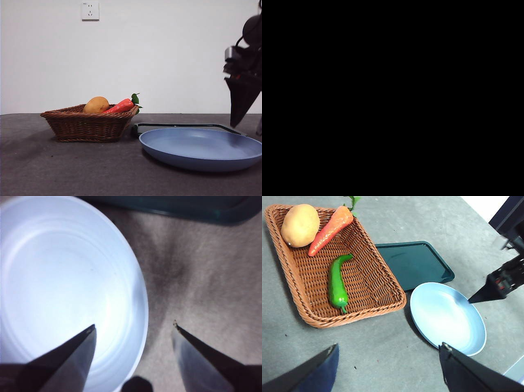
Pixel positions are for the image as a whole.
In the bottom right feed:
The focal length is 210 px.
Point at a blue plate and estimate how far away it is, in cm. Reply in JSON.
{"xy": [447, 317], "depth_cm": 51.2}
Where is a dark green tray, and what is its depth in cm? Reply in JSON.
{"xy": [412, 260], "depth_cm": 59.4}
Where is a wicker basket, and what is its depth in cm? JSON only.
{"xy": [289, 265], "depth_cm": 34.6}
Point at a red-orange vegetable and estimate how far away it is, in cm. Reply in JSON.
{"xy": [329, 229], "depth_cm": 44.9}
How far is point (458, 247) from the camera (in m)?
0.744
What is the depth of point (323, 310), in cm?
38.0
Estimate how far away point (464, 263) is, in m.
0.700
